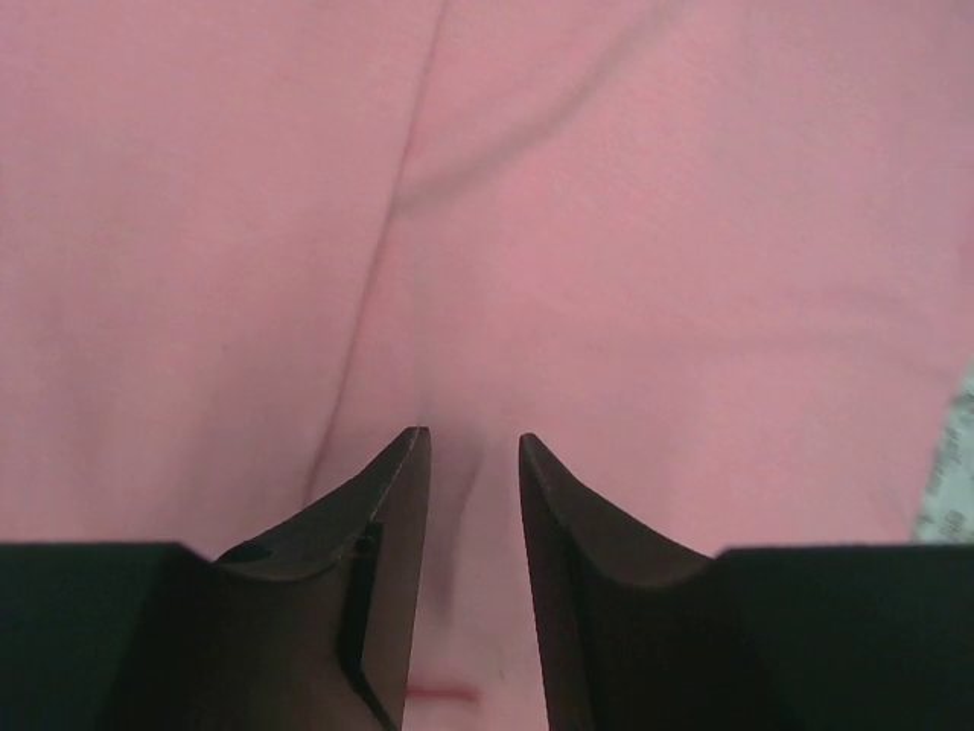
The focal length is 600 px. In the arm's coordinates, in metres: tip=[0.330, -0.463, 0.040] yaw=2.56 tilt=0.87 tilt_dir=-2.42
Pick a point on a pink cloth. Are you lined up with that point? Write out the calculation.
Pink cloth: at (658, 236)
Going straight down, the gripper lands at: (453, 433)
Error right in the image ≈ 0.062 m
Error up in the image ≈ 0.057 m
Image right, in the arm's axes = (cos(yaw), sin(yaw)) = (cos(2.56), sin(2.56)) = (-0.836, 0.549)
Image up, in the arm's axes = (-sin(yaw), cos(yaw)) = (-0.549, -0.836)
Move = error right · image right + error up · image up = 0.062 · (-0.836, 0.549) + 0.057 · (-0.549, -0.836) = (-0.083, -0.014) m
Target = tip + move = (0.330, -0.463) + (-0.083, -0.014) = (0.247, -0.477) m
Distance to move = √((-0.083)² + (-0.014)²) = 0.084 m
Lined up (within 0.02 m)? 0.084 ≥ 0.02, so no
